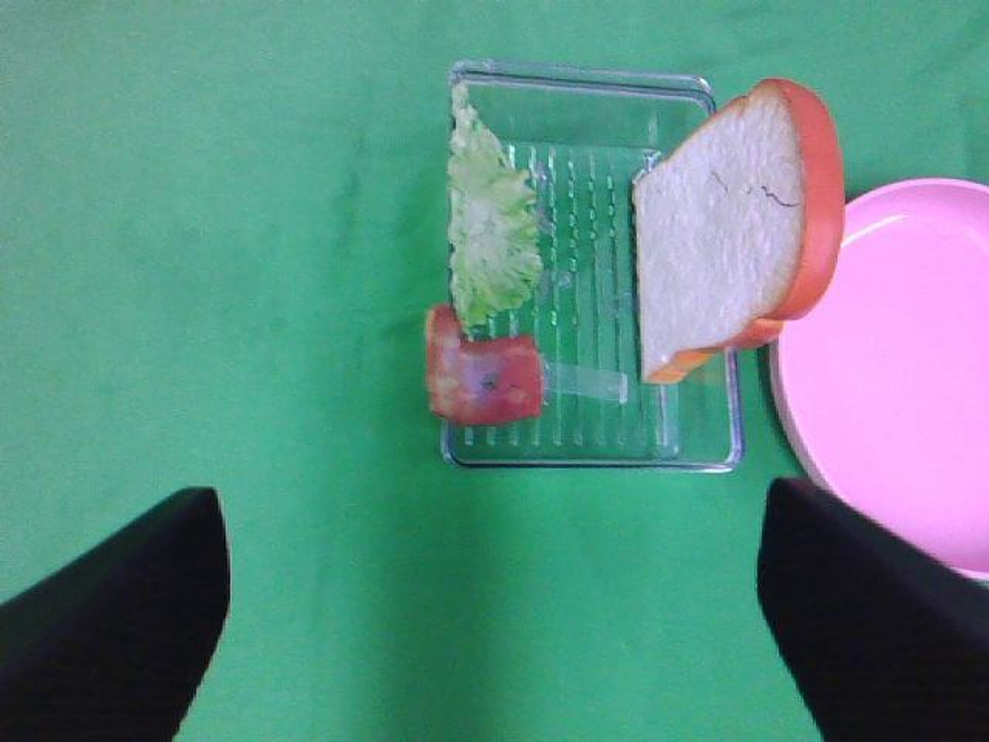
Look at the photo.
The lettuce @ (492, 232) lies ahead of the gripper tips, along the gripper axis, by 28.0 centimeters.
Along the tool axis, the plate @ (897, 356) sits beyond the tool tip by 28.0 centimeters.
The lateral move that lines the hand up with the plate @ (897, 356) is 22.3 centimeters to the right.
The horizontal offset in the image from the tool tip to the lettuce @ (492, 232) is 0.4 centimeters to the right.
